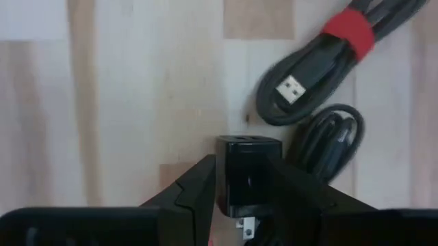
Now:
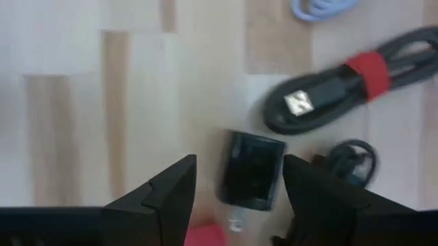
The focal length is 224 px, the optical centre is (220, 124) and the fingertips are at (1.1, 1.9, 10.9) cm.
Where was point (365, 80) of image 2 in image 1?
[349, 42]
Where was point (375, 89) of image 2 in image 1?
[361, 48]
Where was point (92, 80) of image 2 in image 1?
[59, 52]
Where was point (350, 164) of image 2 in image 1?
[334, 130]
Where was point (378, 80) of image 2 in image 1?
[362, 38]
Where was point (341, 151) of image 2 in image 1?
[325, 118]
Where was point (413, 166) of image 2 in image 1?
[402, 135]
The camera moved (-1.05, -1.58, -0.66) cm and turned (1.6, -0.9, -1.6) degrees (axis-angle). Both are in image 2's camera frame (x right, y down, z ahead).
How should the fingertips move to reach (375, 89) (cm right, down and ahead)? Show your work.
In image 1: (361, 48)
Lens distortion: small
With the camera's turn undone = (361, 48) rotated by (-1.6, 0.9, 1.6) degrees = (367, 58)
Disparity in y = 58 - 89 = -31 px
Pixels from centre = 58 - 124 = -66 px
Depth = (focal length × move down - pixels from centre × move ahead) / disparity = (224 × (-1.58) - (-66) × (-0.66)) / (-31) = (-353.92 - 43.56) / (-31) = -397.48 / (-31) = 12.8 cm
Right of the camera = (x - centre x) × depth / focal length = (375 - 220) × 12.8 / 224 = 8.9 cm
Down from the camera = (y - centre y) × depth / focal length = (89 - 124) × 12.8 / 224 = -2.0 cm
From the fingertips = (right, down, depth) - fingertips = (8.9, -2.0, 12.8) - (1.1, 1.9, 10.9) = (7.8, -3.9, 1.9) cm
Between the fingers? no
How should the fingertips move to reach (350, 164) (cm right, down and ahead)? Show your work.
In image 1: (334, 130)
Lens distortion: small
With the camera's turn undone = (334, 130) rotated by (-1.6, 0.9, 1.6) degrees = (338, 140)
Disparity in y = 140 - 164 = -24 px
Pixels from centre = 140 - 124 = 16 px
Depth = (focal length × move down - pixels from centre × move ahead) / disparity = (224 × (-1.58) - 16 × (-0.66)) / (-24) = (-353.92 - (-10.56)) / (-24) = -343.36 / (-24) = 14.3 cm
Right of the camera = (x - centre x) × depth / focal length = (350 - 220) × 14.3 / 224 = 8.3 cm
Down from the camera = (y - centre y) × depth / focal length = (164 - 124) × 14.3 / 224 = 2.6 cm
From the fingertips = (right, down, depth) - fingertips = (8.3, 2.6, 14.3) - (1.1, 1.9, 10.9) = (7.2, 0.7, 3.4) cm
Between the fingers? no
